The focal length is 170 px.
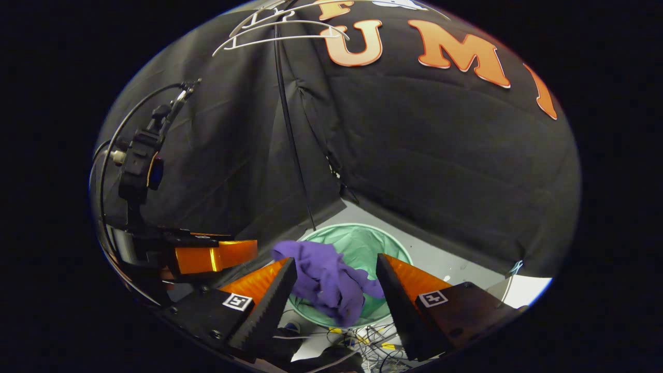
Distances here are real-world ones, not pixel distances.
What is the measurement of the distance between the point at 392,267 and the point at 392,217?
1.13 metres

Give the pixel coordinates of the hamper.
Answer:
(358,240)

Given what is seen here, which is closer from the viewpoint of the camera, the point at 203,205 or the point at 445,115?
the point at 445,115

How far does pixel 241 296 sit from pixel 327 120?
1.03m

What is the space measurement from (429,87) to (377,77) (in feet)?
0.79

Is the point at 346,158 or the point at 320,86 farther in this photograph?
the point at 346,158

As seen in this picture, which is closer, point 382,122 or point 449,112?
point 449,112

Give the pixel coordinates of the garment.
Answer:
(329, 279)

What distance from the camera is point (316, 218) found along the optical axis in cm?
138.7

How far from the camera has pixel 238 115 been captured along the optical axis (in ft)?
2.27

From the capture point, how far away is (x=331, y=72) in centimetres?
66.7

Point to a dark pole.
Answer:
(291,140)

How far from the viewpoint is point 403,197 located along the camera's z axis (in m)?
0.98

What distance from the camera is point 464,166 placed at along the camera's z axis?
1.865ft

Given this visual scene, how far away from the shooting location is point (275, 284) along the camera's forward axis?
0.306 feet

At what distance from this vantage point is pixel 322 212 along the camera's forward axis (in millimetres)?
1416

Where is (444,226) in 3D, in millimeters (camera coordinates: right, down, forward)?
(716, 257, 864)

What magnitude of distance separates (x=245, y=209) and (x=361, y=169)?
2.748ft

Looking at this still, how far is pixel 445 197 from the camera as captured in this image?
0.75 metres

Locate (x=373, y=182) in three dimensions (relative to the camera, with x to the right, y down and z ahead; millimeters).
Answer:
(270, -64, 1076)
